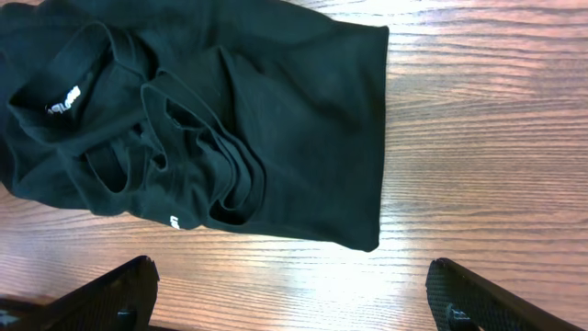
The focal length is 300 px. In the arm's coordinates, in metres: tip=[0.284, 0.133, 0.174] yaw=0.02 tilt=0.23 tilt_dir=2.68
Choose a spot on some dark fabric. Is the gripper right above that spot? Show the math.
Dark fabric: pixel (217, 133)
Spot straight below the gripper: (332, 144)
Offset right in the picture ~ -0.085 m
Offset up in the picture ~ 0.012 m
Picture right, in the arm's axes = (cos(yaw), sin(yaw)) = (cos(0.02), sin(0.02)) = (1.000, 0.020)
Picture up, in the arm's axes = (-sin(yaw), cos(yaw)) = (-0.020, 1.000)
Move = offset right * picture right + offset up * picture up = -0.085 * (1.000, 0.020) + 0.012 * (-0.020, 1.000) = (-0.085, 0.010) m
Goal = tip + move = (0.284, 0.133) + (-0.085, 0.010) = (0.199, 0.143) m
Length of the move = sqrt((-0.085)**2 + 0.010**2) = 0.086 m
Lined up (within 0.02 m)? 0.086 >= 0.02, so no
